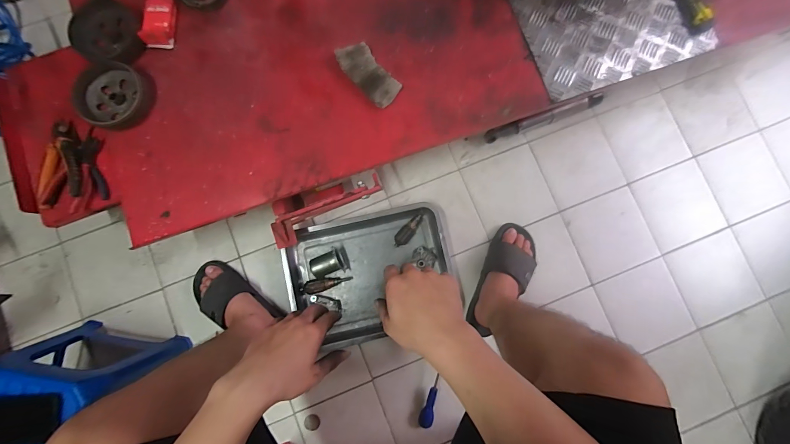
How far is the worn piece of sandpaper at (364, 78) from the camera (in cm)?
72.7
